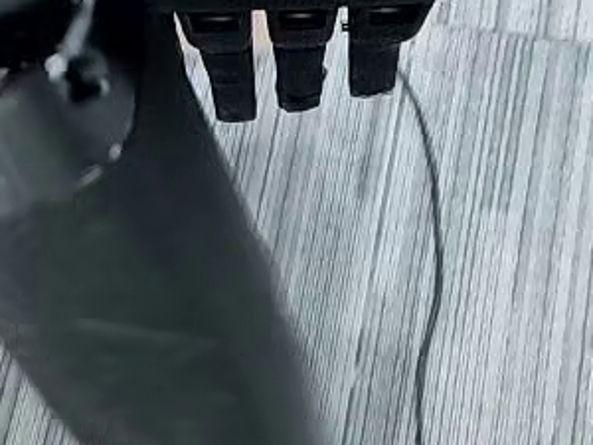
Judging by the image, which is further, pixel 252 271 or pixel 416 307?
pixel 416 307

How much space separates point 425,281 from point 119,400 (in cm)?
48.4

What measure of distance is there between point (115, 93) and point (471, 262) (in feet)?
1.69

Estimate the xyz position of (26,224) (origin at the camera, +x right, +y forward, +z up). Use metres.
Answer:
(-0.028, 0.061, 0.000)

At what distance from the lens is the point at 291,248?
55.3cm

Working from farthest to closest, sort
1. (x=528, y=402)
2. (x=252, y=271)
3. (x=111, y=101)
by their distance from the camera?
1. (x=528, y=402)
2. (x=252, y=271)
3. (x=111, y=101)

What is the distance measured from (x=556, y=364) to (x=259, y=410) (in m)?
0.50

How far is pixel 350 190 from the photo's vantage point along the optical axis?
0.55 m

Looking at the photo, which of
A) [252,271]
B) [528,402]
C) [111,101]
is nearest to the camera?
[111,101]

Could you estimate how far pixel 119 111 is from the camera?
2.48 inches

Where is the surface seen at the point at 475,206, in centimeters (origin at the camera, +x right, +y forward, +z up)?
(15.7, 55.0, 1.6)

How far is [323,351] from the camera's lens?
1.791 feet

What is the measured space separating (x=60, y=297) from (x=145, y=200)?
0.049 feet

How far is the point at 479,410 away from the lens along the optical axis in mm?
540

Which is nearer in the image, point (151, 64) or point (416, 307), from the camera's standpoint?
point (151, 64)

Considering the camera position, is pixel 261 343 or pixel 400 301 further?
pixel 400 301

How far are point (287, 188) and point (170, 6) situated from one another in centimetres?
48.3

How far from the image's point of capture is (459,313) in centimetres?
54.5

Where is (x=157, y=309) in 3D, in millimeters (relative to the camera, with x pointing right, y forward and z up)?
(-18, 78, -11)

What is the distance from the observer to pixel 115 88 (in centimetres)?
6.2

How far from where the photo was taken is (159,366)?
83mm

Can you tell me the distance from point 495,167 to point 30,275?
53.1 cm

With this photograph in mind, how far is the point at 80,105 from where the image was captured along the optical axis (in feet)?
0.20
